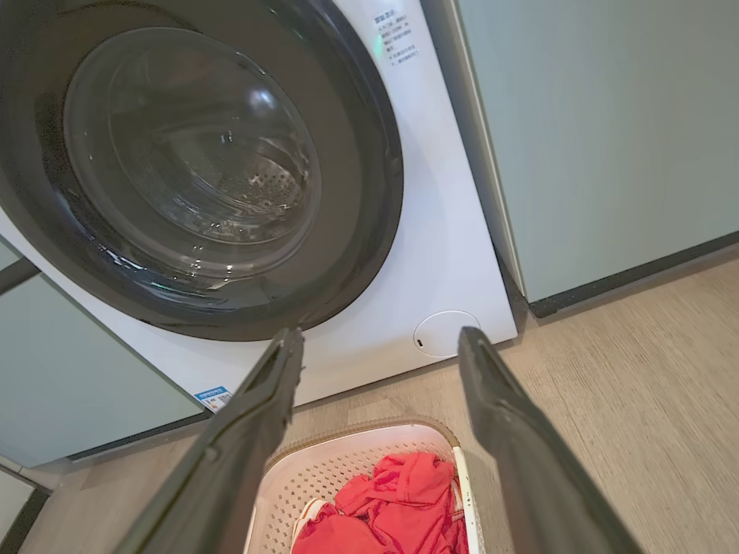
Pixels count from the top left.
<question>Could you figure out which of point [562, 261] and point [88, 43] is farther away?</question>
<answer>point [562, 261]</answer>
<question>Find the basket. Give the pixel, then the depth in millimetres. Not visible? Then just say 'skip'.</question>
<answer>[346, 464], 546 mm</answer>
